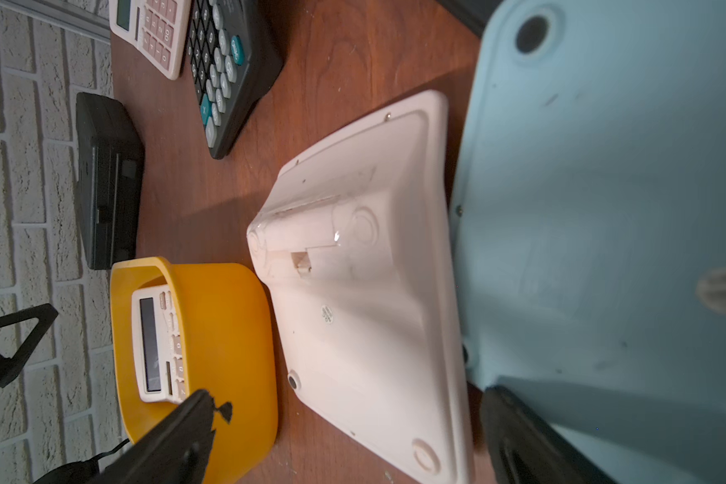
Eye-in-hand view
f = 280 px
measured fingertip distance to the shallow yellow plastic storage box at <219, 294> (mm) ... 127
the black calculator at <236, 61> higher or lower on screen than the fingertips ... higher
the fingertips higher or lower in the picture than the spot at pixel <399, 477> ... higher
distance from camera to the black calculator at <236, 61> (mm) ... 175
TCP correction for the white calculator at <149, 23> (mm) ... 228 left; 155 up
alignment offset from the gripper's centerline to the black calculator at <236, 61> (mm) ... 74 left; 105 up
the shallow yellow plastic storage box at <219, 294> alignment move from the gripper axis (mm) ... 88 left; 22 down
